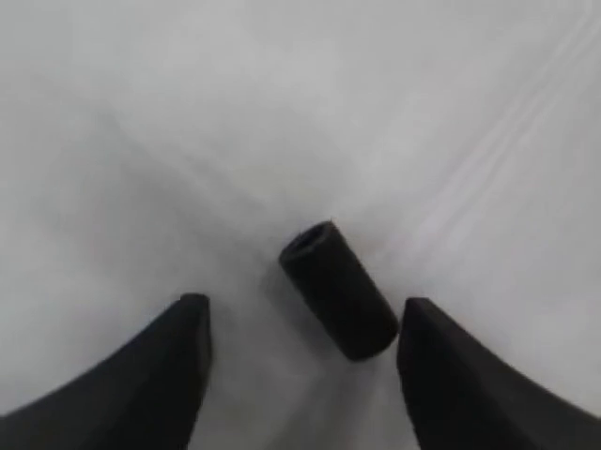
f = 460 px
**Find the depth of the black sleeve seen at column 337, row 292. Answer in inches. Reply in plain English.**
Seen from the camera, the black sleeve seen at column 337, row 292 lies at a depth of 4.3 in.

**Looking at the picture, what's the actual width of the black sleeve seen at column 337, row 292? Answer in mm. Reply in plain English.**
The black sleeve seen at column 337, row 292 measures 16 mm across.

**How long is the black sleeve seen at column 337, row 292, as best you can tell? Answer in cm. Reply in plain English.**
The physical length of the black sleeve seen at column 337, row 292 comes to roughly 3.5 cm.

